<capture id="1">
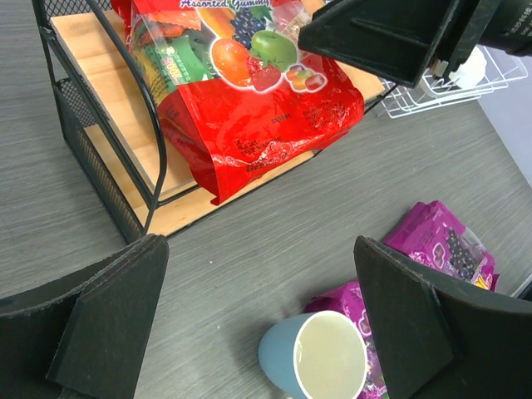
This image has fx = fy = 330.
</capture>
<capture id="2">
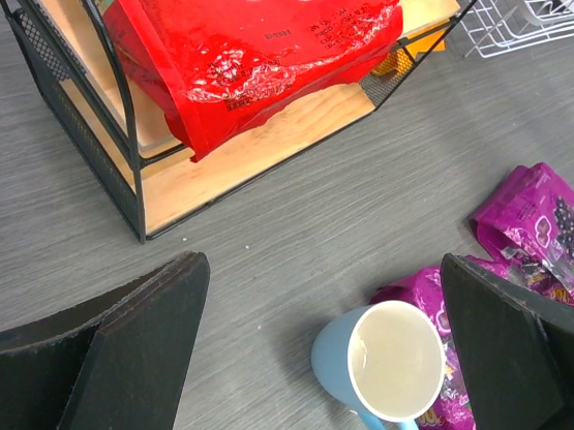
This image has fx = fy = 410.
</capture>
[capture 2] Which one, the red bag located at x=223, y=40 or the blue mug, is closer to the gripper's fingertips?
red bag
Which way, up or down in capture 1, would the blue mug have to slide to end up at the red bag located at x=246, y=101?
up
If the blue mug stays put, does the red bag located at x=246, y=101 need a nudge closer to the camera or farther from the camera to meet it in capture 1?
farther
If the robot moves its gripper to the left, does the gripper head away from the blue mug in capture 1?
yes
